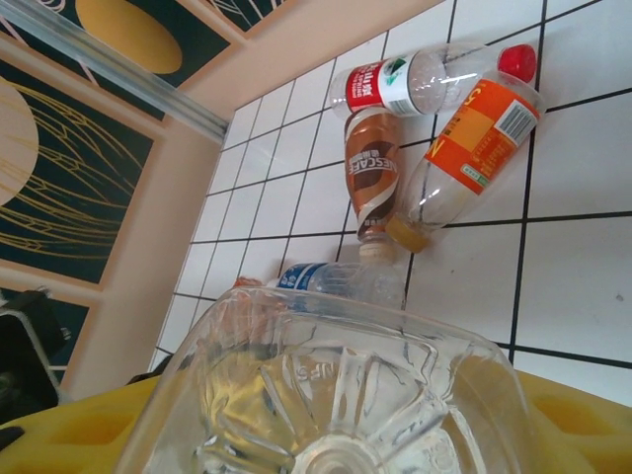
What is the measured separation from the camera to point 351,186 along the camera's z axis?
1.306ft

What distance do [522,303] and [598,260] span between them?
5.7 cm

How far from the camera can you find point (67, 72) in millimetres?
700

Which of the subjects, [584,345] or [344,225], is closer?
[584,345]

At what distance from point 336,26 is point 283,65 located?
0.438 feet

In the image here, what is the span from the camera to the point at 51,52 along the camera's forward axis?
68.5 centimetres

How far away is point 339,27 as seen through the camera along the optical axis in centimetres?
55.7

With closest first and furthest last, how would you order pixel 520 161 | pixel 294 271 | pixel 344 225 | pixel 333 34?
pixel 520 161
pixel 294 271
pixel 344 225
pixel 333 34

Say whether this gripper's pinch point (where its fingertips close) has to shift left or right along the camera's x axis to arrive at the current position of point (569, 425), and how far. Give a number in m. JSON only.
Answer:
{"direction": "right", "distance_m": 0.041}

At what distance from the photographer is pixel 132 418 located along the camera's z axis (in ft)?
0.225

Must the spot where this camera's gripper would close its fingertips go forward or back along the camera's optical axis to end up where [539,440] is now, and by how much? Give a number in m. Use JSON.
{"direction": "back", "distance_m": 0.035}

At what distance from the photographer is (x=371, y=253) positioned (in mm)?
373

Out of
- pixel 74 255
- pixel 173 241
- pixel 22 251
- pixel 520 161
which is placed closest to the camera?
pixel 520 161

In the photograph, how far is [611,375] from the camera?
0.780 feet

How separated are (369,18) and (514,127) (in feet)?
1.081

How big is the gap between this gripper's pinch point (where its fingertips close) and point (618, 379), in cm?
23.6

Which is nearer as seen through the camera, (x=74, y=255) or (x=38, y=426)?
(x=38, y=426)

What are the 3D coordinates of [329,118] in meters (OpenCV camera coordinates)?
(0.020, -0.177, 0.562)

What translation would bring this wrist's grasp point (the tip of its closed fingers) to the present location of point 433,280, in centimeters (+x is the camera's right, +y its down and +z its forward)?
(10.3, 0.1, 25.7)

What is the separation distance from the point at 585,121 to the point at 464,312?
17.7cm

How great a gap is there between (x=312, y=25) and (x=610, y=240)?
18.96 inches

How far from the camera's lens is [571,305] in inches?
10.47

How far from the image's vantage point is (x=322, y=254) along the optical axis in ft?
1.540

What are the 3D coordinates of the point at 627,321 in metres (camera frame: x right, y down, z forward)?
(0.195, 0.050, 0.241)

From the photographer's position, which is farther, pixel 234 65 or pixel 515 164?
pixel 234 65

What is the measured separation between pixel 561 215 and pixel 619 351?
0.333 feet

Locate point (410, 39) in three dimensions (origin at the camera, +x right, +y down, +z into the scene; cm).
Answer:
(12.0, -25.4, 49.0)
